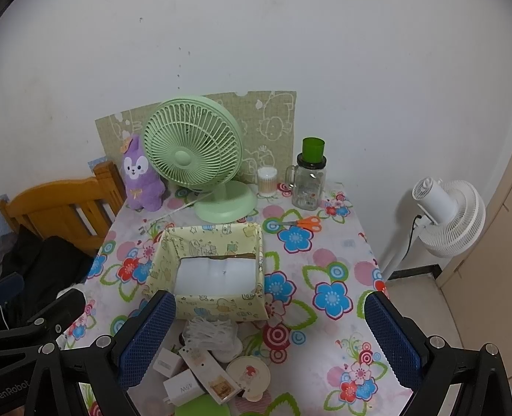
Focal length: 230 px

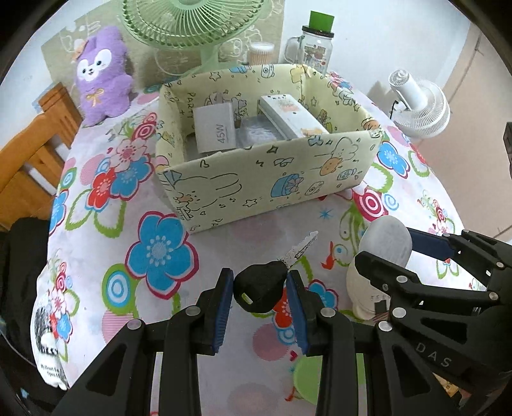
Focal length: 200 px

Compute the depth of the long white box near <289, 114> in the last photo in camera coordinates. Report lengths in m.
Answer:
Roughly 0.201 m
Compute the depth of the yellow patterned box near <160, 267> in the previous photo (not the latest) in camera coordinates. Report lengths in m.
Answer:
Roughly 0.383 m
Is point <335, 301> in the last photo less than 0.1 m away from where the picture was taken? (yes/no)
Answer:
No
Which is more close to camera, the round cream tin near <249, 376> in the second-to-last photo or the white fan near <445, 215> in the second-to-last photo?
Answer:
The round cream tin
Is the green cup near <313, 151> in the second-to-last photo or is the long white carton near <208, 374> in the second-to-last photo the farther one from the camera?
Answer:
The green cup
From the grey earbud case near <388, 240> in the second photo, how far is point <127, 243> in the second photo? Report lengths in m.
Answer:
Roughly 0.255 m
